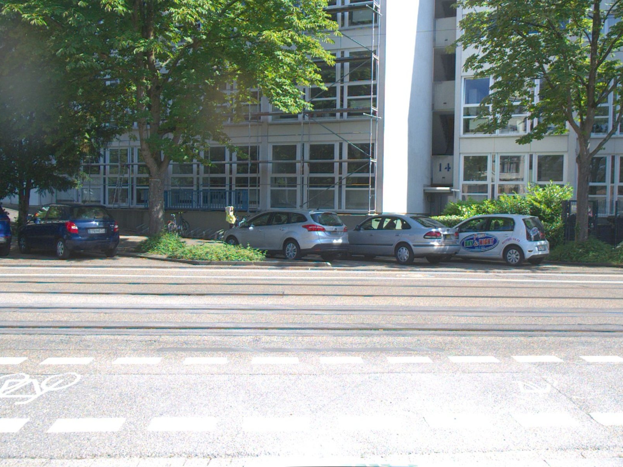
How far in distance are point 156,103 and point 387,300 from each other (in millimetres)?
11878

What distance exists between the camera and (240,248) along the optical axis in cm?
1754

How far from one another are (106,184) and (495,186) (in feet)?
64.5

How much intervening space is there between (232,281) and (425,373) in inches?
295

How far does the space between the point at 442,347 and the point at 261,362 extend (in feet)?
6.78

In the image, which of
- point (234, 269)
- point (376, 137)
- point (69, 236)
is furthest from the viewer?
point (376, 137)

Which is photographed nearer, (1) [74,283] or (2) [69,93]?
(1) [74,283]

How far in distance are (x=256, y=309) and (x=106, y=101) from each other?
14371 millimetres

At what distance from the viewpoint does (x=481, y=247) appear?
1882 centimetres

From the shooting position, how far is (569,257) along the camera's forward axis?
19.5 meters

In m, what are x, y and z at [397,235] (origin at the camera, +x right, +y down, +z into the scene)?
(2.52, 0.05, 18.27)

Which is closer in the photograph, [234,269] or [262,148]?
[234,269]

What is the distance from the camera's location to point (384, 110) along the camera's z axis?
26.0 meters

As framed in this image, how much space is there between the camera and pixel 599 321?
8.80 meters

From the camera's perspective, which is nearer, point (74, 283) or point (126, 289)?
point (126, 289)

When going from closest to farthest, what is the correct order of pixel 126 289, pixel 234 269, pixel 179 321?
1. pixel 179 321
2. pixel 126 289
3. pixel 234 269

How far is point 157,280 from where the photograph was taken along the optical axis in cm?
1309

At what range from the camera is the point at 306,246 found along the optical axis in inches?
699

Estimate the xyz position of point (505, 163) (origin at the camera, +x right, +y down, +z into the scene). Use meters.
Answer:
(11.24, -3.88, 35.99)

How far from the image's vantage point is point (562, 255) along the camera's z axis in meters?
19.8

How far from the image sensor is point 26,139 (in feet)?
67.5

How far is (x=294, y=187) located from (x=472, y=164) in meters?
12.2

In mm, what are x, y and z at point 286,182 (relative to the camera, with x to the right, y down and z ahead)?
(-1205, -2311, 30116)
